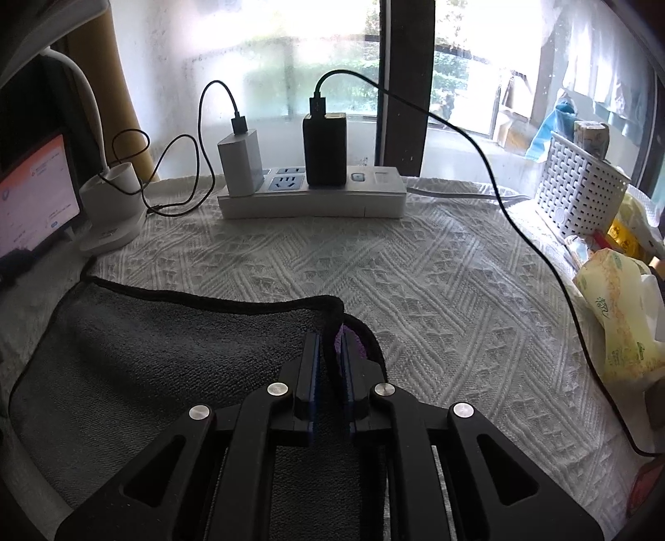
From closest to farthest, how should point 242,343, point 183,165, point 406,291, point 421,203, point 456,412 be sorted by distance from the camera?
1. point 456,412
2. point 242,343
3. point 406,291
4. point 421,203
5. point 183,165

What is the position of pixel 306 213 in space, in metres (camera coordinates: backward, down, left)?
(-0.242, -0.056, 0.022)

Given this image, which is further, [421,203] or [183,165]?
[183,165]

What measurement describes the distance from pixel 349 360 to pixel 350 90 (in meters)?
0.429

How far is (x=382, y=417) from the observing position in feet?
0.219

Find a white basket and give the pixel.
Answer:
(582, 195)

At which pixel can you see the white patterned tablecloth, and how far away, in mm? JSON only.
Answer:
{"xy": [415, 291], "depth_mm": 175}

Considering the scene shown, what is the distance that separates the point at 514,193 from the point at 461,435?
1.203 feet

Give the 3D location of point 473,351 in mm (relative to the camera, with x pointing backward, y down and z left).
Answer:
(-138, 50, -91)

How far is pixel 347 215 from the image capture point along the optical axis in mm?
241

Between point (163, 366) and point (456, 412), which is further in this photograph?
point (163, 366)

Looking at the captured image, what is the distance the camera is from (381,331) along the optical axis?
6.00 inches

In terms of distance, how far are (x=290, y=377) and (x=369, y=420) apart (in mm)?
33

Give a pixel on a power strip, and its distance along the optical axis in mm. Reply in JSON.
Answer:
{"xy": [312, 199], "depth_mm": 234}

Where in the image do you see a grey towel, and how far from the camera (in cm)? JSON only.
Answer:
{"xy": [145, 345], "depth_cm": 12.5}

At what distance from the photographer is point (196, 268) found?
0.197 metres

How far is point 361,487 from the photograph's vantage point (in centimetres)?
7.9

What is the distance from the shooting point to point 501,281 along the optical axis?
0.580ft

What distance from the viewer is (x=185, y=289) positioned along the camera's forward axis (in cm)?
18.0

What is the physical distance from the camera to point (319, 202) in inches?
9.25

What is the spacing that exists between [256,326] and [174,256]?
13.0cm
